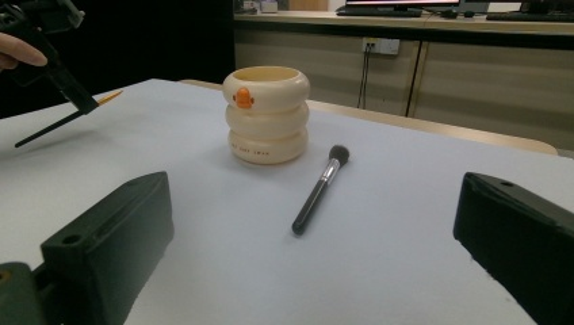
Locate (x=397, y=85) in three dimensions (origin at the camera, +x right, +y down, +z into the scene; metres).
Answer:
(0.564, -0.388, 1.497)

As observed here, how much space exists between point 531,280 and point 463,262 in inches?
7.32

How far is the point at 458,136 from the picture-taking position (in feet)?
1.563

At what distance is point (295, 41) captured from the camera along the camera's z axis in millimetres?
1616

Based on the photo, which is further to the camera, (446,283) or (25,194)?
(25,194)

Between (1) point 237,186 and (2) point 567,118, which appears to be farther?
(2) point 567,118

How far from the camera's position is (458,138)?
0.415 metres

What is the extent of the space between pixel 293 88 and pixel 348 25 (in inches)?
37.63

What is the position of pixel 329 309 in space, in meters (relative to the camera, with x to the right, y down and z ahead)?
(0.028, 0.098, 0.194)

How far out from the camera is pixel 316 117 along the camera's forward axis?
19.30 inches

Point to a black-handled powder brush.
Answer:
[320, 190]

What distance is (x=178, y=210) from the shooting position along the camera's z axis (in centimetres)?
28.5

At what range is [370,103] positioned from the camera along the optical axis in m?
1.595

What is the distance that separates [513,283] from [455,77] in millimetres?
1556

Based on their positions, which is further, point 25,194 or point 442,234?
point 25,194

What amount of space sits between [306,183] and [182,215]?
0.132 meters

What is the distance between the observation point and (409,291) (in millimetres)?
205

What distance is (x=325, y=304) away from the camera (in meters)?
0.197
